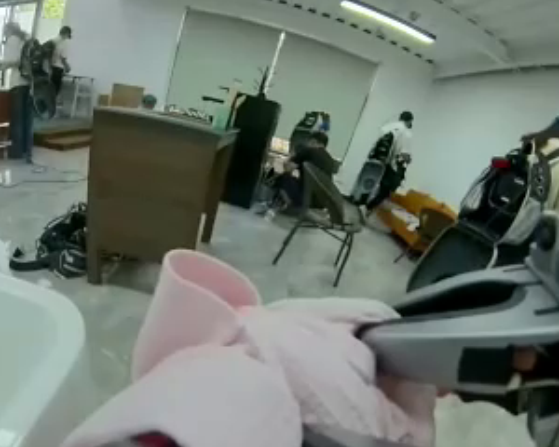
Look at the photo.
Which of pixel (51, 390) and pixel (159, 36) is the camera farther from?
Pixel (159, 36)
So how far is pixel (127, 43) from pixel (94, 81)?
Approximately 0.87 m
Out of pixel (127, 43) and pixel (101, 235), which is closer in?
Pixel (101, 235)
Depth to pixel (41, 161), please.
Approximately 2.47 m
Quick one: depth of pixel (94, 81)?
Approximately 4.32 m
